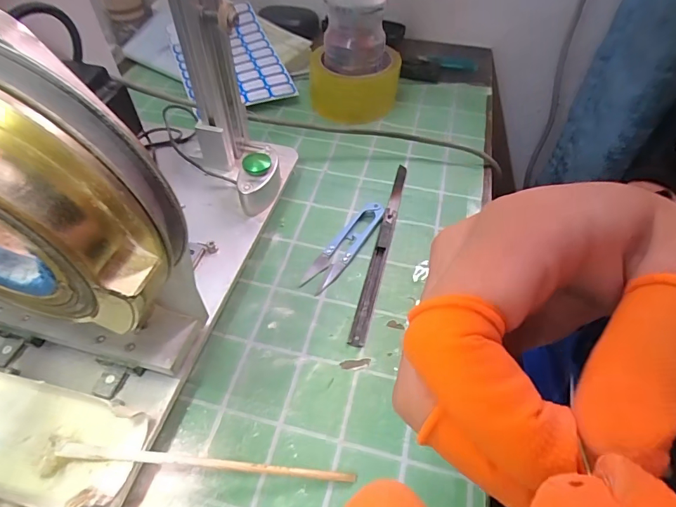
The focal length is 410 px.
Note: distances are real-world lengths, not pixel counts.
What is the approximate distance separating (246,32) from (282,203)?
0.30 m

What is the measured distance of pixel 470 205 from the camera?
1.247ft

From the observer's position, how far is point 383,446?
0.812ft

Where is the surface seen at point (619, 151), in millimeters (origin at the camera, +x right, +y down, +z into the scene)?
(347, -125, 508)

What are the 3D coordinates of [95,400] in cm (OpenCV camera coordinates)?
(-13.8, 8.4, 23.6)

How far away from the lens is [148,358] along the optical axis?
23.8 cm

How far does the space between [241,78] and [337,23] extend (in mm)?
142

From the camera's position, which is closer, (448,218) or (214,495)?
(214,495)

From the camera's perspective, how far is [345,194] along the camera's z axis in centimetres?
38.8

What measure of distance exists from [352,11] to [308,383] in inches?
13.05

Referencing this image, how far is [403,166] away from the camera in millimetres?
410

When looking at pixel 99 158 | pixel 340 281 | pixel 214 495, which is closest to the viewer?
pixel 99 158

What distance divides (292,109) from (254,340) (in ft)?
0.96

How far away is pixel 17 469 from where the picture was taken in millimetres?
217

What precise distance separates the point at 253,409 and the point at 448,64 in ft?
1.55

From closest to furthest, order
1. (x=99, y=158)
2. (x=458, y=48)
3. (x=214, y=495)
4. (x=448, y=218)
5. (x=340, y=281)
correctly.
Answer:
(x=99, y=158) < (x=214, y=495) < (x=340, y=281) < (x=448, y=218) < (x=458, y=48)

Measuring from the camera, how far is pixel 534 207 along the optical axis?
114 mm

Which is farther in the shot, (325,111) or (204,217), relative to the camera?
(325,111)

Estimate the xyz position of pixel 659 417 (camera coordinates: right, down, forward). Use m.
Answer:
(0.064, 0.032, 0.082)

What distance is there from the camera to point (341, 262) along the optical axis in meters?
0.33

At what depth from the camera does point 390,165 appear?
0.41 meters

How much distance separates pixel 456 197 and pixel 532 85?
15.50 inches

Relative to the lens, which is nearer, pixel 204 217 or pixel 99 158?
pixel 99 158
